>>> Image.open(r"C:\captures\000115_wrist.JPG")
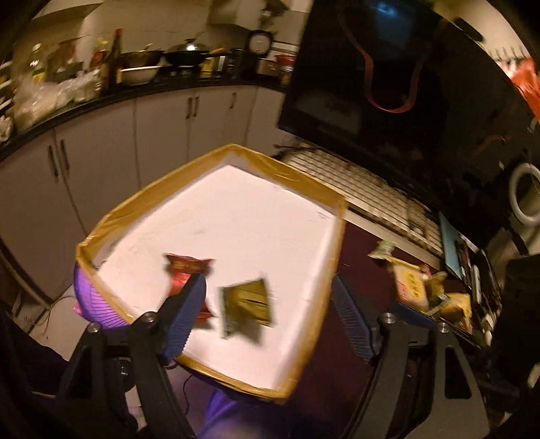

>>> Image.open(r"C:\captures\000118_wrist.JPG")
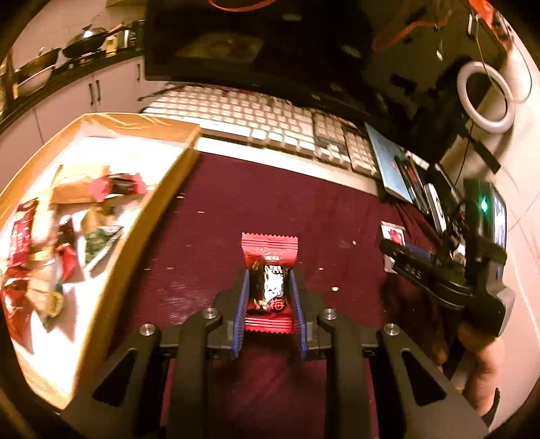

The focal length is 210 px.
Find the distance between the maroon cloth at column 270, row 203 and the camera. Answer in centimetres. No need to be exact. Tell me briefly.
Roughly 23 cm from the viewpoint.
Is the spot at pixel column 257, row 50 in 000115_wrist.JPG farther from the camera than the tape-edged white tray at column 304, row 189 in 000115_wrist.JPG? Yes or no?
Yes
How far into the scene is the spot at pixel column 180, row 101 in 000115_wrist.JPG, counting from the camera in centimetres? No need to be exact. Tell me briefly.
I'd say 88 cm.
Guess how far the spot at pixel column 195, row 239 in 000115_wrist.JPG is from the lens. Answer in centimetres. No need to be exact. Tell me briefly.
24 cm, roughly.
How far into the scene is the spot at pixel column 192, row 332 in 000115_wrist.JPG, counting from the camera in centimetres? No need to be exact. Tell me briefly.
Its depth is about 16 cm.
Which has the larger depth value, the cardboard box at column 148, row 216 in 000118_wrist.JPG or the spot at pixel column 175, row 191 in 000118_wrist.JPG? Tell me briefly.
I think the spot at pixel column 175, row 191 in 000118_wrist.JPG.
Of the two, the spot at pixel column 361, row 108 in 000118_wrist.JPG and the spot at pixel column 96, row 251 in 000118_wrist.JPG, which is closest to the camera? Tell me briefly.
The spot at pixel column 96, row 251 in 000118_wrist.JPG is closer to the camera.
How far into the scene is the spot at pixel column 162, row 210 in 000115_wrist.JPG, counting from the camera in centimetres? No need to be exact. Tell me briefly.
25 cm, roughly.
